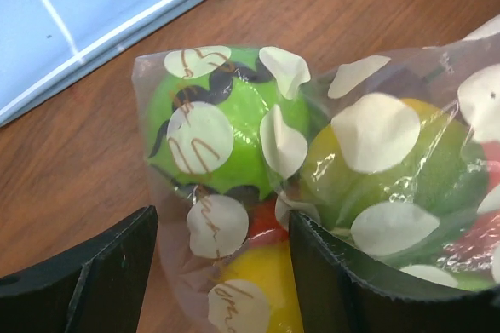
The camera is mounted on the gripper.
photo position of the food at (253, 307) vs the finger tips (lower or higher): Lower.
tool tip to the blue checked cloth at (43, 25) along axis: 111 millimetres.
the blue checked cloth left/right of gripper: Left.
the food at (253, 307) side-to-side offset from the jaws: Right 13 millimetres.
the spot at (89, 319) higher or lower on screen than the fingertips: Lower.
